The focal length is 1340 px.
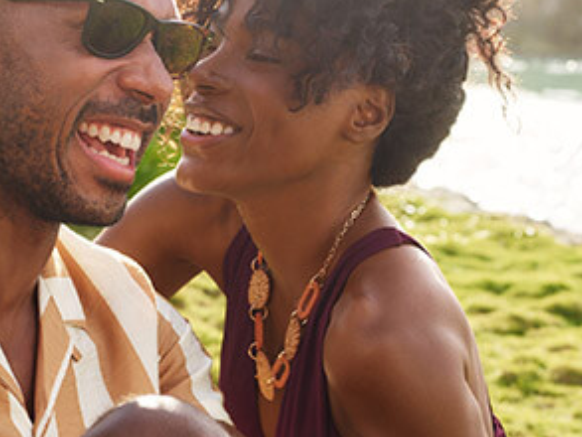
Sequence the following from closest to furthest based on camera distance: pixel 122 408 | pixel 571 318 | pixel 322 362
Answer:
pixel 122 408 < pixel 322 362 < pixel 571 318

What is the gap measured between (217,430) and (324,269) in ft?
4.85

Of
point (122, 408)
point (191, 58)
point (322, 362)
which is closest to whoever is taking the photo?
point (122, 408)

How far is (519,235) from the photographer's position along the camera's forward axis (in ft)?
30.4

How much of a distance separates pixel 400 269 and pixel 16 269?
0.93 m

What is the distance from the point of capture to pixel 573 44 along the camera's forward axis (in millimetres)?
24323

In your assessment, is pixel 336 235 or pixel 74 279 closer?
pixel 74 279

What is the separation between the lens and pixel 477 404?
2.81 metres

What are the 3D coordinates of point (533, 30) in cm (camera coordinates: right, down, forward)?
(443, -343, 2469)

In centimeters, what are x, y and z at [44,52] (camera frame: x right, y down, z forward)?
(-43, -29, 231)

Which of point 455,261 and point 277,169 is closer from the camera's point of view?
point 277,169

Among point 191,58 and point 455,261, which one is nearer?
point 191,58

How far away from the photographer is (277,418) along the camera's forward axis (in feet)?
11.0

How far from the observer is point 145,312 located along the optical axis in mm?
2628

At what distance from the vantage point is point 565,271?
844 cm

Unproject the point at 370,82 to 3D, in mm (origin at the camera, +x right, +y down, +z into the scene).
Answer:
(188, -322, 3178)

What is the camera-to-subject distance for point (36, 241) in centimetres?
240

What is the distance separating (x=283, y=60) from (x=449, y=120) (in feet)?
1.59

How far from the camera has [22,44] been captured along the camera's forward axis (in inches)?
90.9

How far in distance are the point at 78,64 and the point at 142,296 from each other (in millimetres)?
543

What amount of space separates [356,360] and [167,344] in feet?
1.34

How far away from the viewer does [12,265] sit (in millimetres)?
2389

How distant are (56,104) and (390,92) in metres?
1.13
